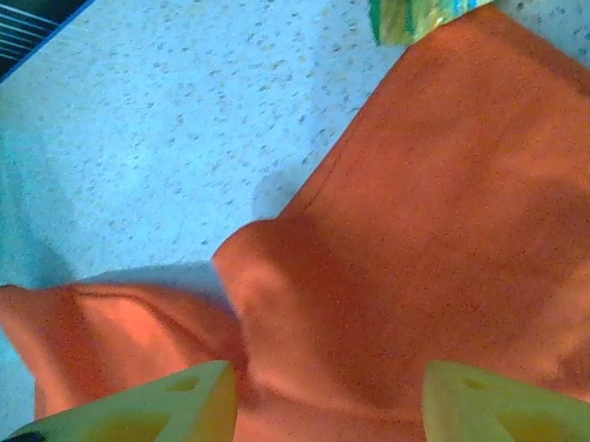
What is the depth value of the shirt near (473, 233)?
5.6 inches
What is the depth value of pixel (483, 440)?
2.4 inches
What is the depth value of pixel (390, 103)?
6.4 inches
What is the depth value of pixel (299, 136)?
7.8 inches
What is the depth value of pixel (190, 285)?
10.2 inches
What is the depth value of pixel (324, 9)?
7.4 inches
